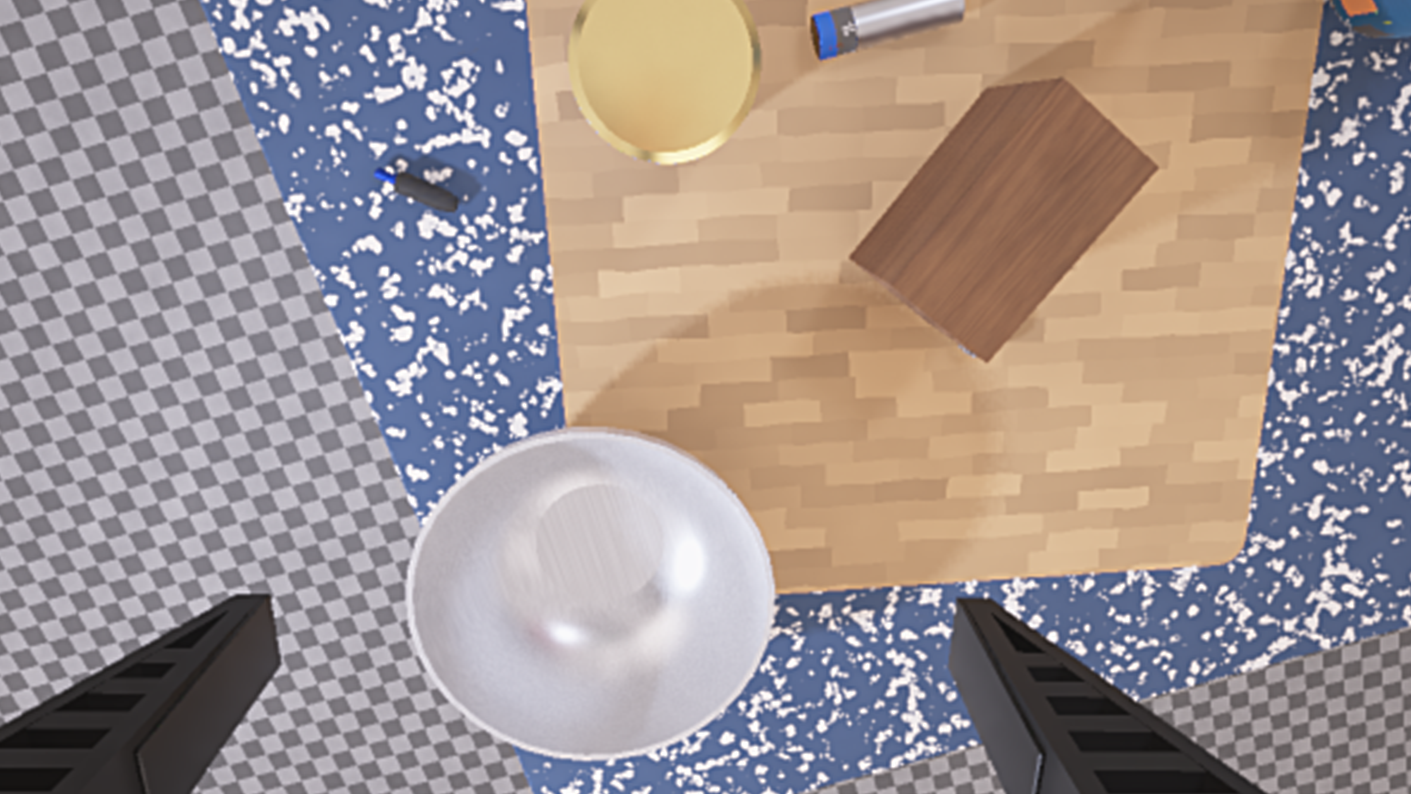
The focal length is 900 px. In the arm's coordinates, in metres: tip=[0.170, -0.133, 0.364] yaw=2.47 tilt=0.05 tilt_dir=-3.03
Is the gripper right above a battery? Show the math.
Battery: pixel (887, 17)
Spot straight below the gripper: (642, 272)
Error right in the picture: about 0.116 m
Error up in the picture: about 0.123 m
Picture right, in the arm's axes = (cos(yaw), sin(yaw)) = (cos(2.47), sin(2.47)) = (-0.783, 0.622)
Picture up, in the arm's axes = (-sin(yaw), cos(yaw)) = (-0.622, -0.783)
Move = error right * picture right + error up * picture up = 0.116 * (-0.783, 0.622) + 0.123 * (-0.622, -0.783) = (-0.167, -0.024) m
Target = tip + move = (0.170, -0.133) + (-0.167, -0.024) = (0.003, -0.157) m
Distance to move = sqrt((-0.167)^2 + (-0.024)^2) = 0.169 m
Lined up (within 0.02 m)? 0.169 >= 0.02, so no
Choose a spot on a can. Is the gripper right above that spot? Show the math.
Can: pixel (663, 60)
Spot straight below the gripper: (642, 272)
Error right in the picture: about 0.010 m
Error up in the picture: about 0.096 m
Picture right, in the arm's axes = (cos(yaw), sin(yaw)) = (cos(2.47), sin(2.47)) = (-0.783, 0.622)
Picture up, in the arm's axes = (-sin(yaw), cos(yaw)) = (-0.622, -0.783)
Move = error right * picture right + error up * picture up = 0.010 * (-0.783, 0.622) + 0.096 * (-0.622, -0.783) = (-0.068, -0.069) m
Target = tip + move = (0.170, -0.133) + (-0.068, -0.069) = (0.102, -0.202) m
Distance to move = sqrt((-0.068)^2 + (-0.069)^2) = 0.097 m
Lined up (within 0.02 m)? 0.097 >= 0.02, so no
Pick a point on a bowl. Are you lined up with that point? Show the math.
Bowl: pixel (589, 594)
Spot straight below the gripper: (642, 272)
Error right in the picture: about -0.032 m
Error up in the picture: about -0.186 m
Picture right, in the arm's axes = (cos(yaw), sin(yaw)) = (cos(2.47), sin(2.47)) = (-0.783, 0.622)
Picture up, in the arm's axes = (-sin(yaw), cos(yaw)) = (-0.622, -0.783)
Move = error right * picture right + error up * picture up = -0.032 * (-0.783, 0.622) + (-0.186) * (-0.622, -0.783) = (0.141, 0.126) m
Target = tip + move = (0.170, -0.133) + (0.141, 0.126) = (0.311, -0.007) m
Distance to move = sqrt(0.141^2 + 0.126^2) = 0.189 m
Lined up (within 0.02 m)? 0.189 >= 0.02, so no
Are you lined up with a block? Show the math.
Block: pixel (1004, 211)
Spot straight below the gripper: (642, 272)
Error right in the picture: about 0.155 m
Error up in the picture: about 0.040 m
Picture right, in the arm's axes = (cos(yaw), sin(yaw)) = (cos(2.47), sin(2.47)) = (-0.783, 0.622)
Picture up, in the arm's axes = (-sin(yaw), cos(yaw)) = (-0.622, -0.783)
Move = error right * picture right + error up * picture up = 0.155 * (-0.783, 0.622) + 0.040 * (-0.622, -0.783) = (-0.146, 0.065) m
Target = tip + move = (0.170, -0.133) + (-0.146, 0.065) = (0.024, -0.068) m
Distance to move = sqrt((-0.146)^2 + 0.065^2) = 0.160 m
Lined up (within 0.02 m)? 0.160 >= 0.02, so no
